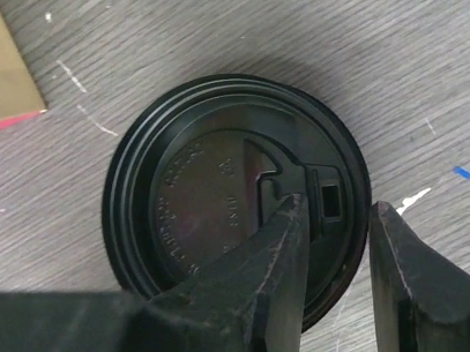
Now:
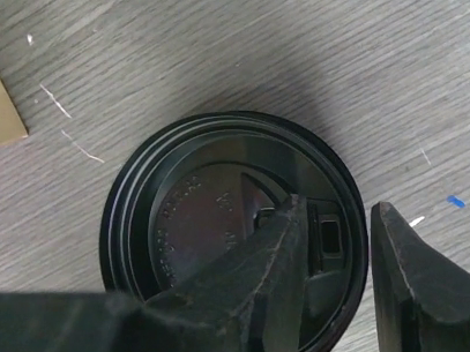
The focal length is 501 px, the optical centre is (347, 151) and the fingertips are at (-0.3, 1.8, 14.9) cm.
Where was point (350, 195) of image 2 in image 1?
[355, 164]
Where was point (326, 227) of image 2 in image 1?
[327, 191]
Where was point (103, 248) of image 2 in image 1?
[105, 216]
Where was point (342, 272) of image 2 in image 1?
[342, 236]
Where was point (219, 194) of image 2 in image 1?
[222, 160]
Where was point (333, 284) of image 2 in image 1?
[333, 247]
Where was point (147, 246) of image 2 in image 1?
[147, 213]
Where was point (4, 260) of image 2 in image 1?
[25, 232]
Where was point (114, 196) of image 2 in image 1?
[117, 164]
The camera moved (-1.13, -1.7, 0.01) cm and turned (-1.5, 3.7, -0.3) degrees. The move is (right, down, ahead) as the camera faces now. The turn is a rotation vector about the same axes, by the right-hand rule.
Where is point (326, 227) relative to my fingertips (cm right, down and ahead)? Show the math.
In image 1: (327, 191)
Lens distortion: small
Corrected for the turn = (327, 191) rotated by (1.5, -3.7, 0.3) degrees = (294, 178)
Disparity in y = 178 - 227 = -49 px
Pixels from centre = 178 - 151 = 27 px
Depth = (focal length · move down - pixels from centre · move ahead) / disparity = (501 · (-1.7) - 27 · 0.01) / (-49) = (-851.7 - 0.27) / (-49) = -851.97 / (-49) = 17.4 cm
Right of the camera = (x - centre x) · depth / focal length = (326 - 347) · 17.4 / 501 = -0.7 cm
Down from the camera = (y - centre y) · depth / focal length = (227 - 151) · 17.4 / 501 = 2.6 cm
From the fingertips = (right, down, depth) - fingertips = (-0.7, 2.6, 17.4) - (-0.3, 1.8, 14.9) = (-0.4, 0.8, 2.5) cm
Between the fingers? no
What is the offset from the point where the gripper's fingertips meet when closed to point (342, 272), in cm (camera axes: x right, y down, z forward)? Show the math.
In image 1: (342, 236)
Lens distortion: small
Corrected for the turn = (342, 236) rotated by (1.5, -3.7, 0.3) degrees = (309, 223)
Disparity in y = 223 - 272 = -49 px
Pixels from centre = 223 - 151 = 72 px
Depth = (focal length · move down - pixels from centre · move ahead) / disparity = (501 · (-1.7) - 72 · 0.01) / (-49) = (-851.7 - 0.72) / (-49) = -852.42 / (-49) = 17.4 cm
Right of the camera = (x - centre x) · depth / focal length = (342 - 347) · 17.4 / 501 = -0.2 cm
Down from the camera = (y - centre y) · depth / focal length = (272 - 151) · 17.4 / 501 = 4.2 cm
From the fingertips = (right, down, depth) - fingertips = (-0.2, 4.2, 17.4) - (-0.3, 1.8, 14.9) = (0.1, 2.4, 2.5) cm
Between the fingers? no
